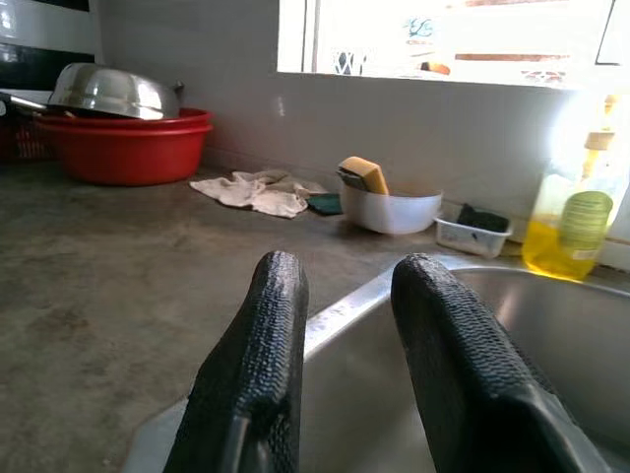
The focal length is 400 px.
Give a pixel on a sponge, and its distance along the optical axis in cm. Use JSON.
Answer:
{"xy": [366, 174], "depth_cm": 46.4}

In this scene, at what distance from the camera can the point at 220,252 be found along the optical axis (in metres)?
0.421

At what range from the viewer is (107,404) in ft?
0.701

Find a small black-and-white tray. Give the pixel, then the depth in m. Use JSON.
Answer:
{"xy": [472, 232], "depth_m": 0.452}

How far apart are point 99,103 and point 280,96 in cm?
28.7

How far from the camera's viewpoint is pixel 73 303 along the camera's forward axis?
0.308 m

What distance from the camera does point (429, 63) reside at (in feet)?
2.619

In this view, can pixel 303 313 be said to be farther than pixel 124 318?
No

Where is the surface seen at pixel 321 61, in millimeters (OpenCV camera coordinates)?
(12, -331, 779)

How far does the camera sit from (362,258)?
429 millimetres

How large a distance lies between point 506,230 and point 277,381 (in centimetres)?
47.5

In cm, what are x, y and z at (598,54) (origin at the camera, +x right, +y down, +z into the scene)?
(34.5, -21.5, 48.7)

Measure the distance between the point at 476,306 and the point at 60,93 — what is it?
743 millimetres

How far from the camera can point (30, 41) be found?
0.890 metres

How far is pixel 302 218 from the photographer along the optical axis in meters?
0.545

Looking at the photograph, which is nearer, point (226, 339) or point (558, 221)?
point (226, 339)

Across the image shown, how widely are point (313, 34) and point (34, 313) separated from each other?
26.18 inches

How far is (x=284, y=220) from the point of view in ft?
1.747

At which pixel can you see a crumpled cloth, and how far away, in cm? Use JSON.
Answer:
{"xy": [257, 190], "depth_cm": 63.2}

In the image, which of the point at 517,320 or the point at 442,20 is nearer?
the point at 517,320
